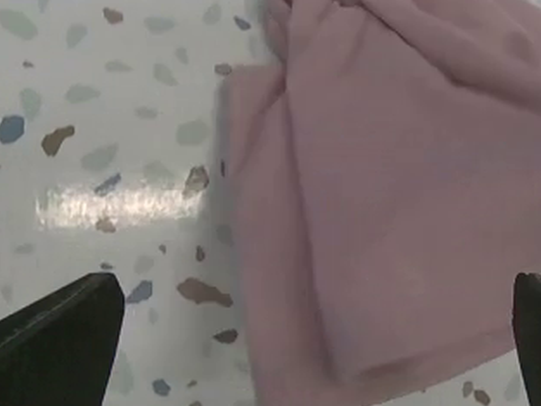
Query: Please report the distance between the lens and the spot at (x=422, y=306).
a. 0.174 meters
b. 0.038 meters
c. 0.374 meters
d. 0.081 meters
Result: c
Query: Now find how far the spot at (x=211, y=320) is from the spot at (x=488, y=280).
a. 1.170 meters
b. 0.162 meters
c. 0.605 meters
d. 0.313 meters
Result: b
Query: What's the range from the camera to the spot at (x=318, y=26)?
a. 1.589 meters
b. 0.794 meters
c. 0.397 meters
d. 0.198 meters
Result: c
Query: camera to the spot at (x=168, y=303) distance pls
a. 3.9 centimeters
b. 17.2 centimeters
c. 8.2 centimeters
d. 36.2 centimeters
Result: d
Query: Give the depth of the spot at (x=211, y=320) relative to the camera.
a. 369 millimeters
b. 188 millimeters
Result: a
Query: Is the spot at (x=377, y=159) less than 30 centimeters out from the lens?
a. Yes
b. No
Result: b
